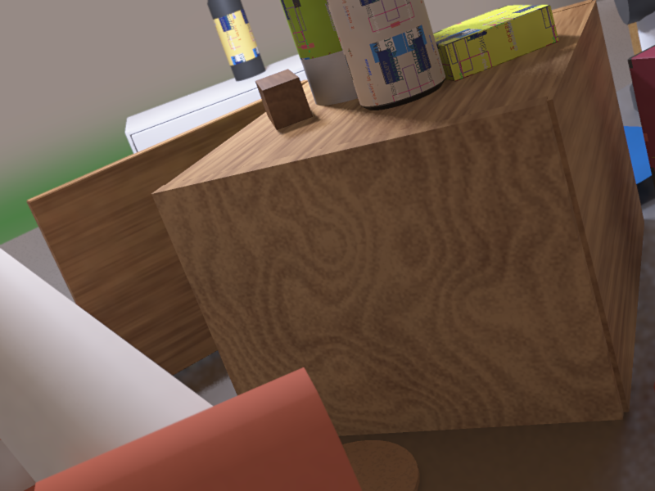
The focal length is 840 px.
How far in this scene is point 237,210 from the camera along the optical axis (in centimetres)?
58.0

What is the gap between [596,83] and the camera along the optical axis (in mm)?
655

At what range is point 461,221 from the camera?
1.719 ft

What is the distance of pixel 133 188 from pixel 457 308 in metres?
0.368

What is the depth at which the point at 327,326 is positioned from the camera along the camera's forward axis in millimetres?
596

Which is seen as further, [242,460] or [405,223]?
[405,223]

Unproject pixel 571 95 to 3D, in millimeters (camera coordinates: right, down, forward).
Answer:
(158, -97, 542)

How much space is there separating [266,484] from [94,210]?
0.573 meters

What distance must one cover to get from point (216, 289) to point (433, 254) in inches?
6.71

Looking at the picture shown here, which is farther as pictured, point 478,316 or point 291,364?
point 291,364

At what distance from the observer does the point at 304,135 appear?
0.614 metres

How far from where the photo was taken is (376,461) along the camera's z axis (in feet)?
1.920

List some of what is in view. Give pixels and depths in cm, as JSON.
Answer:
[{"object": "block", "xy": [283, 98], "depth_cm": 66.2}, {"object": "box", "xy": [494, 38], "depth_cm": 61.1}]

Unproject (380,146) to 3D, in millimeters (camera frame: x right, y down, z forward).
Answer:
(33, -62, 521)

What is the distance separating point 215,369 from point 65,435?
0.520 meters

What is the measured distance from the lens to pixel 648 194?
86.3 centimetres

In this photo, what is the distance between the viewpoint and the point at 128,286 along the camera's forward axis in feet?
2.617

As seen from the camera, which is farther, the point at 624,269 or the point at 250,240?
the point at 624,269
